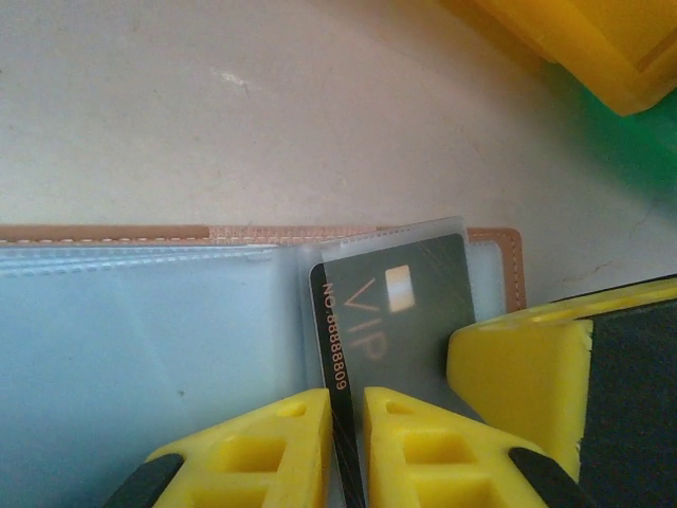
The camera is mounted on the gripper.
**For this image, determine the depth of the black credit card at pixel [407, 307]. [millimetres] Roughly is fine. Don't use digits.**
one hundred nine millimetres

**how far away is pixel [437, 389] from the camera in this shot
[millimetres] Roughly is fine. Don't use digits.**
one hundred fourteen millimetres

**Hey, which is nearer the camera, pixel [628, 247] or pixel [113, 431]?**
pixel [113, 431]

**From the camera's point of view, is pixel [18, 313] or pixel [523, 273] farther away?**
pixel [523, 273]

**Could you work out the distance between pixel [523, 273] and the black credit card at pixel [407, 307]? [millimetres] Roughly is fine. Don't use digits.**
fifty-six millimetres

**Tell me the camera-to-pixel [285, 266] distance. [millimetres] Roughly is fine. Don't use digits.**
ninety-five millimetres

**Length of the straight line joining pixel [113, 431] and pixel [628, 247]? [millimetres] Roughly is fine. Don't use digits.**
two hundred millimetres

